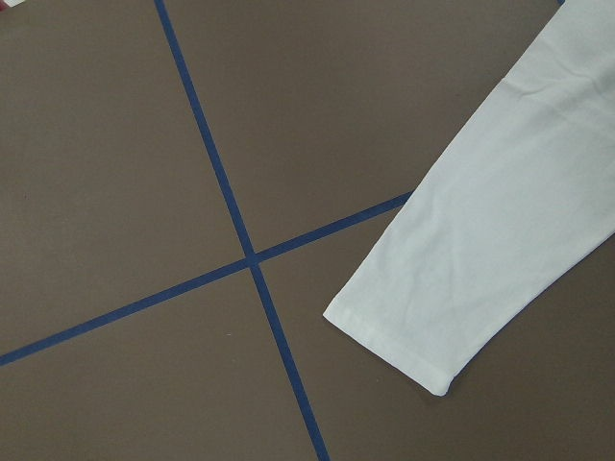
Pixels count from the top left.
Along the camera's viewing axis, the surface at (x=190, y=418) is 17 in out.
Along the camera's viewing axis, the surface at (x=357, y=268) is 17 in out.
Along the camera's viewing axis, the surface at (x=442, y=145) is 18 in out.
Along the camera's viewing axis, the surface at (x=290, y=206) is 18 in out.
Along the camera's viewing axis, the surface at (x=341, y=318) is 17 in out.
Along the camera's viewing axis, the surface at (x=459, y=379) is 16 in out.
